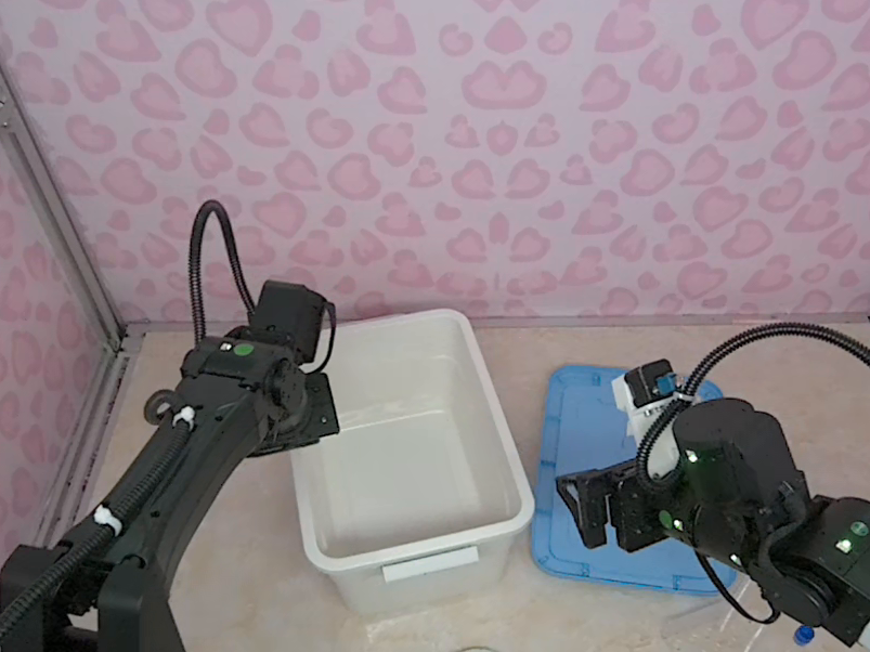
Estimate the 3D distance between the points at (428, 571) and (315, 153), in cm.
57.3
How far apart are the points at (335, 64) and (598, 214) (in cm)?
40.4
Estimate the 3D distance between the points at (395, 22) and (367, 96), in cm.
9.7
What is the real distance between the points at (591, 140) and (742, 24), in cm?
21.4
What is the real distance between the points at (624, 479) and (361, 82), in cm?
61.1
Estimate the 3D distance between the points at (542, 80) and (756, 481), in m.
0.639
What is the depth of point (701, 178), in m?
1.079
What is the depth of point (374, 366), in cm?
102.9
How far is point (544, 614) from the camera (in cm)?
93.8
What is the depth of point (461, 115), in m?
1.012
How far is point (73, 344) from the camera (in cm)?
117.0
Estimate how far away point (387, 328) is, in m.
0.995
